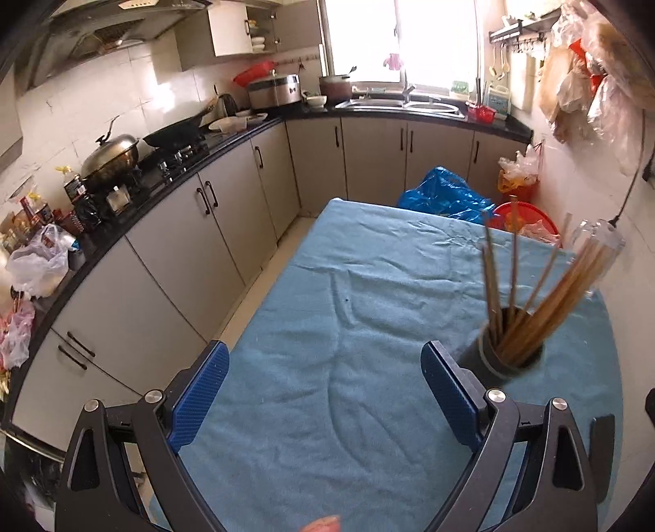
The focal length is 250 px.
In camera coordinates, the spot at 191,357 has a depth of 99 centimeters.
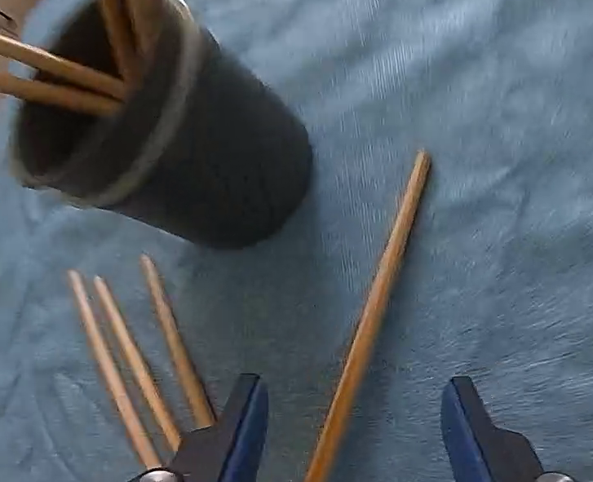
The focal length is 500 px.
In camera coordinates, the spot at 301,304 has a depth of 20 centimeters.
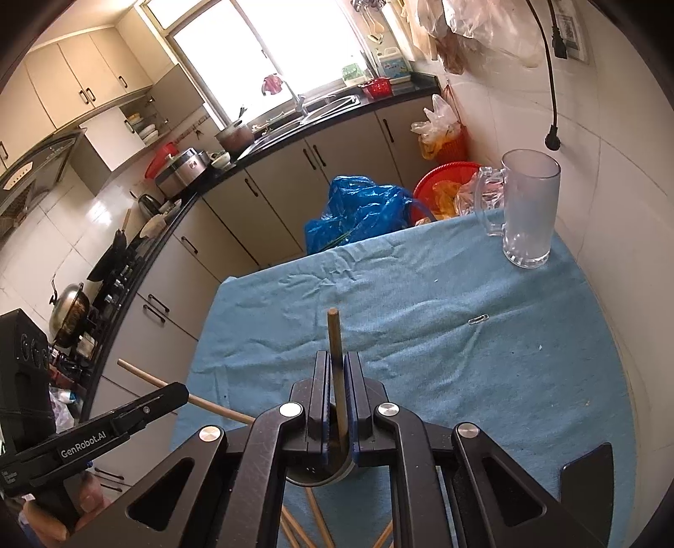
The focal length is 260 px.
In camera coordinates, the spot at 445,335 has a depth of 30 centimeters.
